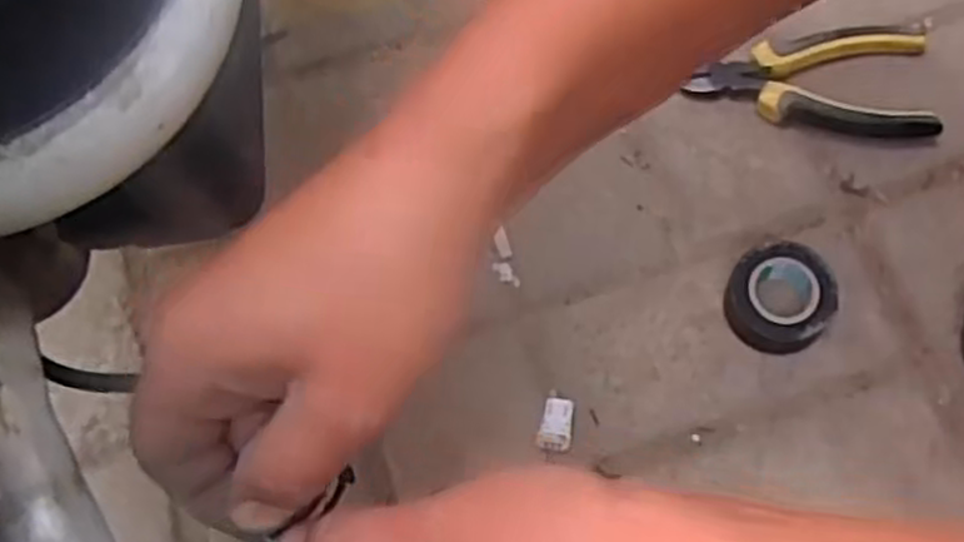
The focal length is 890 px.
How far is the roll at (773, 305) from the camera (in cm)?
49.8
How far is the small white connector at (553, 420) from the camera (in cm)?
48.4
